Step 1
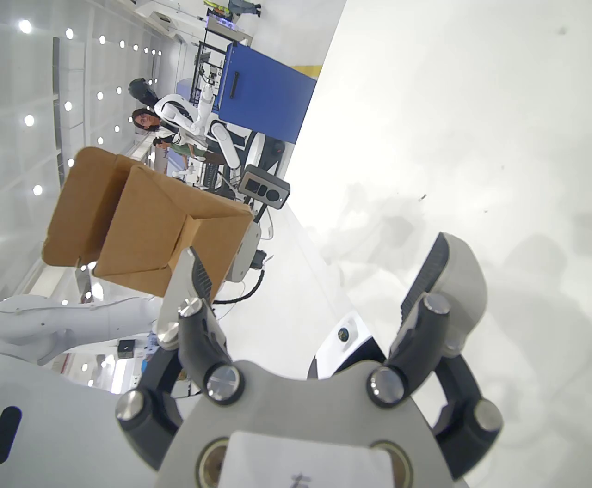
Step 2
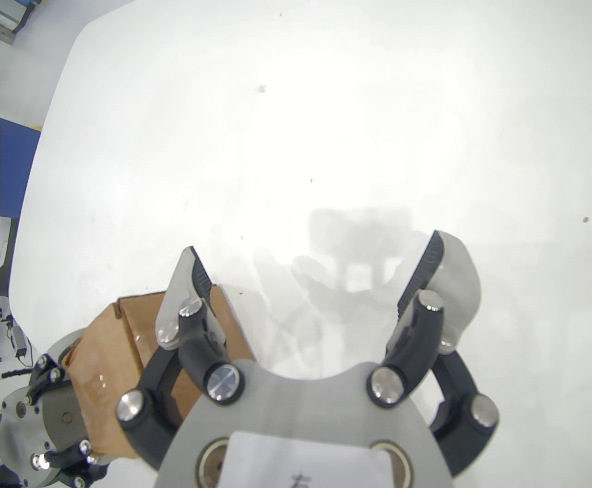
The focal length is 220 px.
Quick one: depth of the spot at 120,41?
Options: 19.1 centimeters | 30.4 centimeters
30.4 centimeters
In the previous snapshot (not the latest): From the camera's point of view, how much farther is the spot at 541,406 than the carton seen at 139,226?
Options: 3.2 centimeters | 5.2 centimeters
3.2 centimeters
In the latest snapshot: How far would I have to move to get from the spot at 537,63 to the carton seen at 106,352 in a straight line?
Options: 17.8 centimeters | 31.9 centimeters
31.9 centimeters
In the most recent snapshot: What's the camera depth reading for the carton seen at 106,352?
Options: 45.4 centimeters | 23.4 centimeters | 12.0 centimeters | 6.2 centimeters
12.0 centimeters
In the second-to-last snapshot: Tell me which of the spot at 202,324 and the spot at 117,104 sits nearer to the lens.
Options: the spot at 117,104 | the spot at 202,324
the spot at 202,324
